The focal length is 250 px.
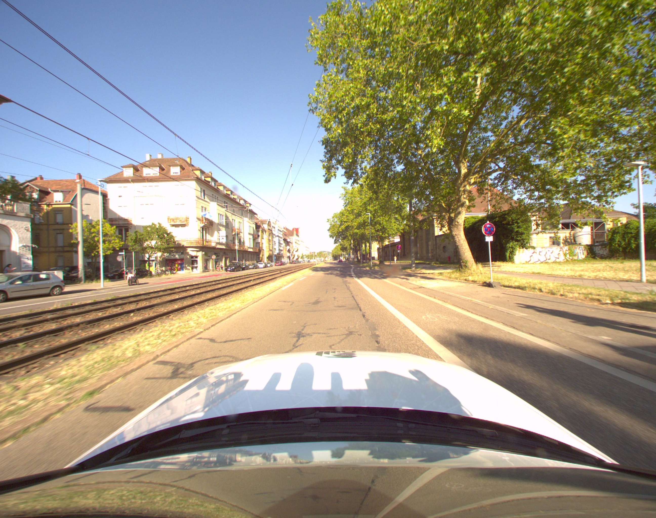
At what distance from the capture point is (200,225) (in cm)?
4151

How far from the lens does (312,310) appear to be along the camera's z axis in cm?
722

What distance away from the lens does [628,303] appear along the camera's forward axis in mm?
6416

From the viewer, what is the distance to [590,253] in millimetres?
27852

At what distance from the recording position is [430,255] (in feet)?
151

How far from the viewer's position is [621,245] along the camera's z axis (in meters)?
25.2

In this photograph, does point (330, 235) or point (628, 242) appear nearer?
point (628, 242)

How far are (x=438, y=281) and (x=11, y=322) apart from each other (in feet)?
56.7

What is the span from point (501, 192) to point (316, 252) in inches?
1771

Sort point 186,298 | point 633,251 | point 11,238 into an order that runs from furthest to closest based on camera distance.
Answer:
1. point 633,251
2. point 11,238
3. point 186,298

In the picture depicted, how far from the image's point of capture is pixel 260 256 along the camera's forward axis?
7830 cm

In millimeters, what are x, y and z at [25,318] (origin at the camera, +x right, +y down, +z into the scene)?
(-9436, 1837, 7549)

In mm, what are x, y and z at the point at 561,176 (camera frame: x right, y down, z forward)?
(7276, -2530, 7794)

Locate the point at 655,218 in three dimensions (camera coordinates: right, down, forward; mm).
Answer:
(32375, -3834, 24629)

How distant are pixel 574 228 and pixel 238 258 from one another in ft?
223

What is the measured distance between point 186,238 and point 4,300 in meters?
28.3

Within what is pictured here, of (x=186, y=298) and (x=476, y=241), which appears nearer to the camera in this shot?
(x=186, y=298)

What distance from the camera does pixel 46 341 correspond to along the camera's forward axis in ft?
17.2

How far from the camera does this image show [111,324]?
664 cm

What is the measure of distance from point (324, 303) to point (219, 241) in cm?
4434

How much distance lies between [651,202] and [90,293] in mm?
55267

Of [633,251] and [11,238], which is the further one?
[633,251]

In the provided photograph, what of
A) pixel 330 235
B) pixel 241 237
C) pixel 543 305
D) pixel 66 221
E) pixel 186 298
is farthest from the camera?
pixel 330 235
